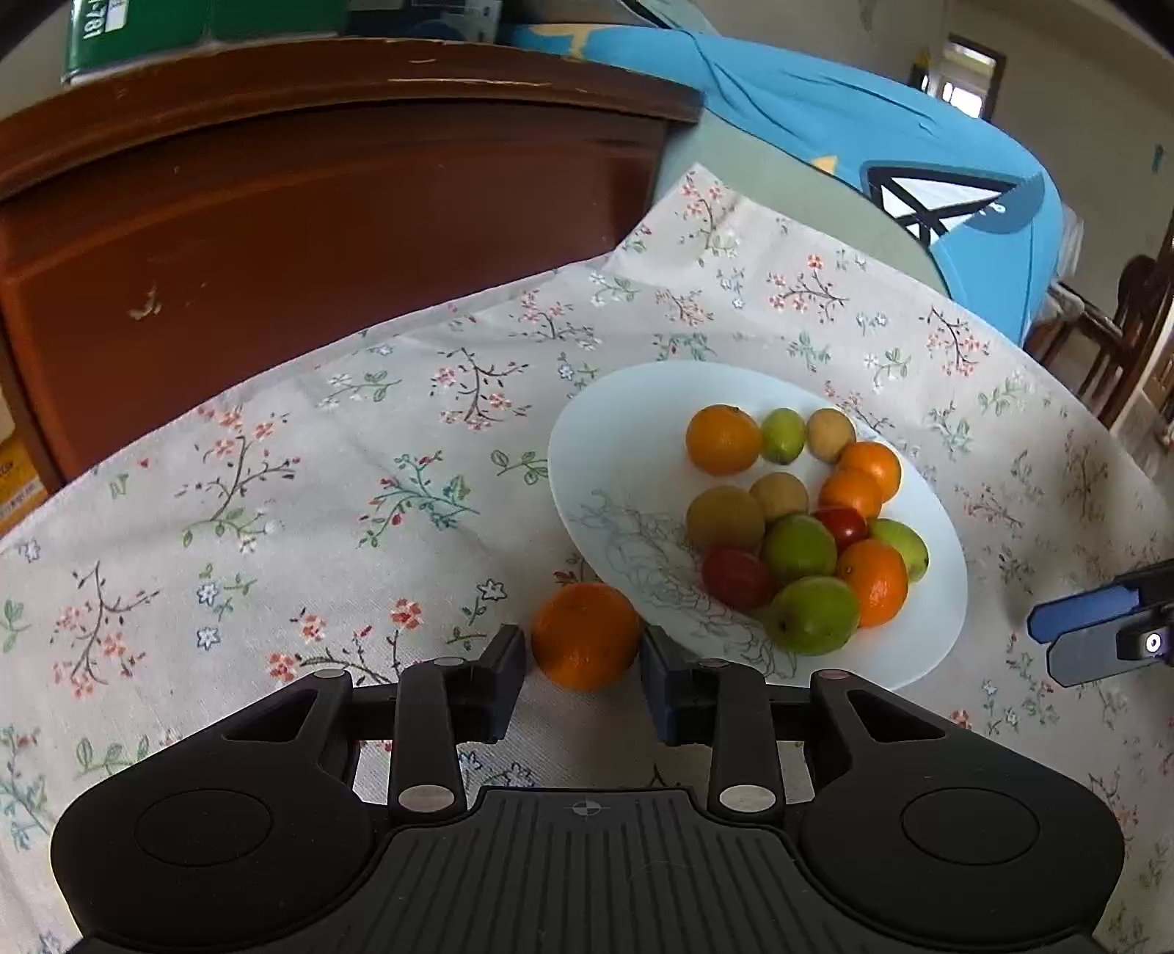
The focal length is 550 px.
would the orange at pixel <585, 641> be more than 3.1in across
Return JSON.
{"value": false}
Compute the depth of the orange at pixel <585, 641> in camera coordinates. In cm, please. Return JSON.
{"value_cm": 15.0}
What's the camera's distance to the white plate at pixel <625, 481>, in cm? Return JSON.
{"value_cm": 22.9}
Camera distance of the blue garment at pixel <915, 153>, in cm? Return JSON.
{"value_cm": 27.0}
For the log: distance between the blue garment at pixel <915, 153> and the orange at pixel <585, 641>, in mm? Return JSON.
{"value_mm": 382}
